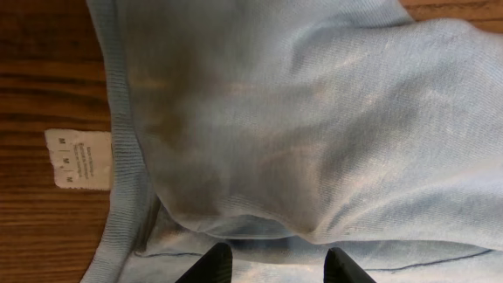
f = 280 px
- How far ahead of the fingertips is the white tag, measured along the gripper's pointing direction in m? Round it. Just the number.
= 0.03
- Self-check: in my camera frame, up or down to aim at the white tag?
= up
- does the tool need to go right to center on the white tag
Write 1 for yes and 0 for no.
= 0
